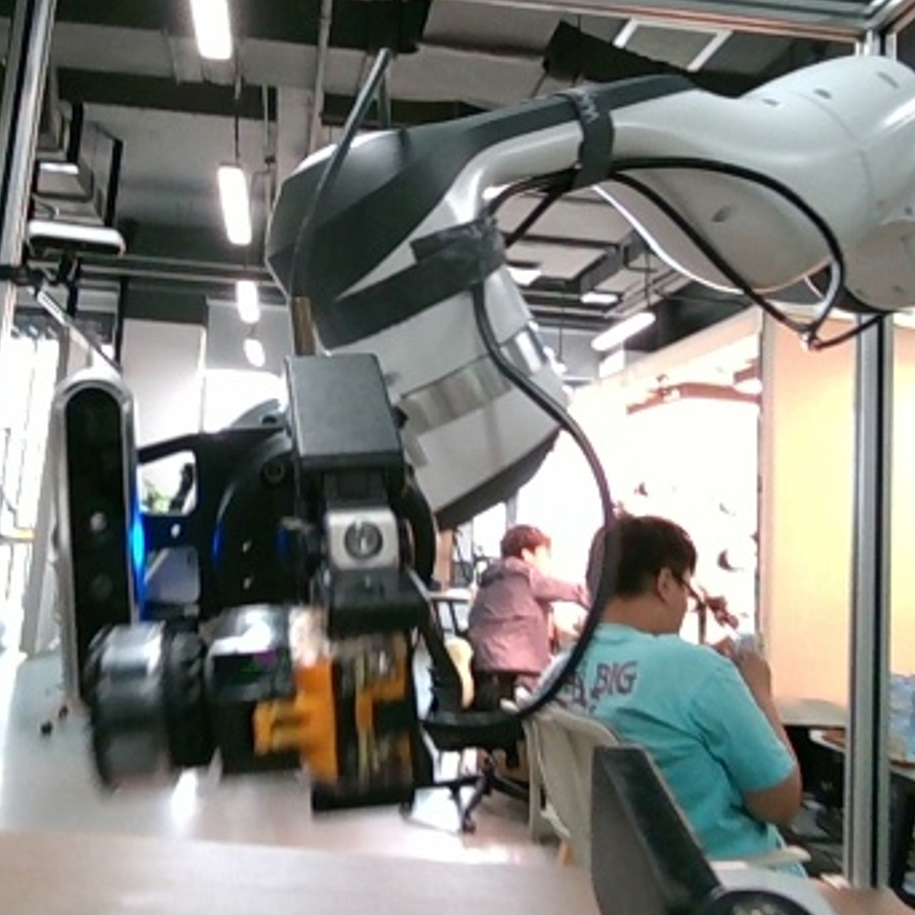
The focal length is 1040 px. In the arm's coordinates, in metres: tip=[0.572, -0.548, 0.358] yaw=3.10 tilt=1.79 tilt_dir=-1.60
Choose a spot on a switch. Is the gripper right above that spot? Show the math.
Switch: at (309, 696)
Where the gripper would land: below the picture
Error right in the picture ≈ -0.002 m
Error up in the picture ≈ 0.109 m
Picture right, in the arm's axes = (cos(yaw), sin(yaw)) = (cos(3.10), sin(3.10)) = (-0.999, 0.042)
Picture up, in the arm's axes = (-sin(yaw), cos(yaw)) = (-0.042, -0.999)
Move = error right · picture right + error up · picture up = -0.002 · (-0.999, 0.042) + 0.109 · (-0.042, -0.999) = (-0.003, -0.109) m
New position = tip + move = (0.572, -0.548) + (-0.003, -0.109) = (0.569, -0.657) m
Length of the move = √((-0.003)² + (-0.109)²) = 0.109 m
Lined up (within 0.02 m)? 0.109 ≥ 0.02, so no
